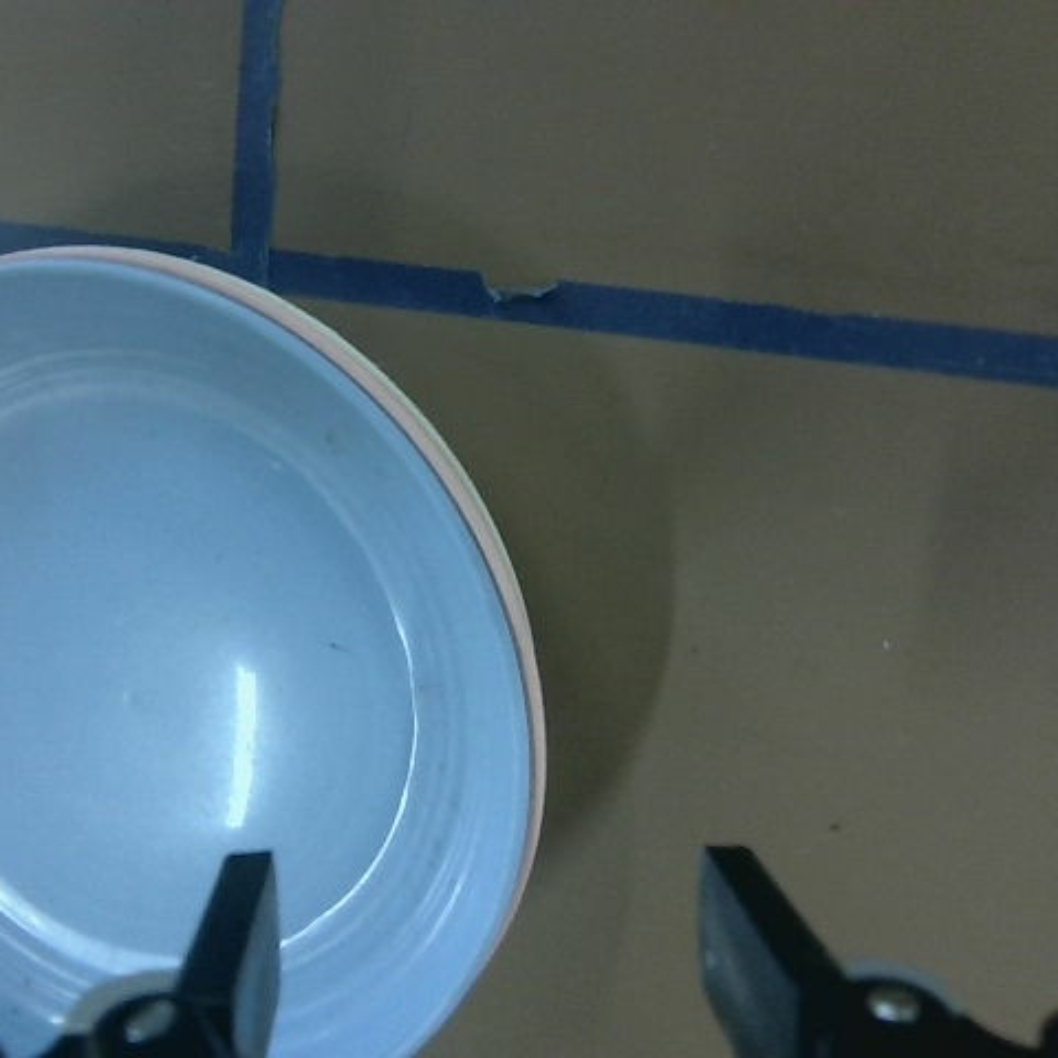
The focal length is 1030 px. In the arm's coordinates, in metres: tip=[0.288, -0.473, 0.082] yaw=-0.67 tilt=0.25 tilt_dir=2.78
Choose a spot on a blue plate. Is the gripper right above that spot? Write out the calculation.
Blue plate: at (113, 589)
Where the gripper would land: (532, 752)
Error right in the image ~ -0.110 m
Error up in the image ~ 0.026 m
Image right, in the arm's axes = (cos(yaw), sin(yaw)) = (cos(-0.67), sin(-0.67)) = (0.784, -0.621)
Image up, in the arm's axes = (-sin(yaw), cos(yaw)) = (0.621, 0.784)
Move = error right * image right + error up * image up = -0.110 * (0.784, -0.621) + 0.026 * (0.621, 0.784) = (-0.070, 0.089) m
Target = tip + move = (0.288, -0.473) + (-0.070, 0.089) = (0.218, -0.384) m
Distance to move = sqrt((-0.070)**2 + 0.089**2) = 0.113 m
Lined up (within 0.02 m)? 0.113 >= 0.02, so no
